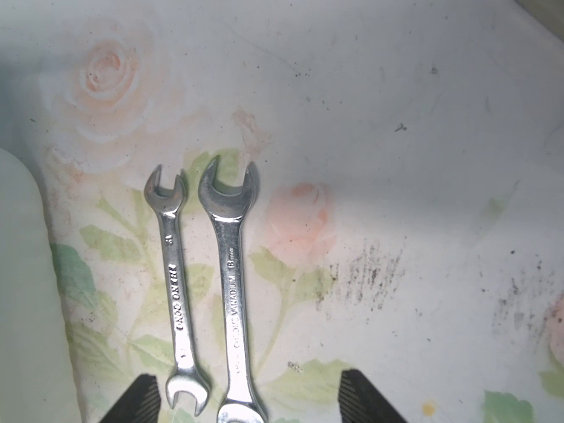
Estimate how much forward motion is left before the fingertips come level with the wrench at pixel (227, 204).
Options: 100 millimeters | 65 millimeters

100 millimeters

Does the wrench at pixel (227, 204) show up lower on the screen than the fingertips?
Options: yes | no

no

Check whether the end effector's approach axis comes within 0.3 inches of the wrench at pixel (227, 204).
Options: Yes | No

No

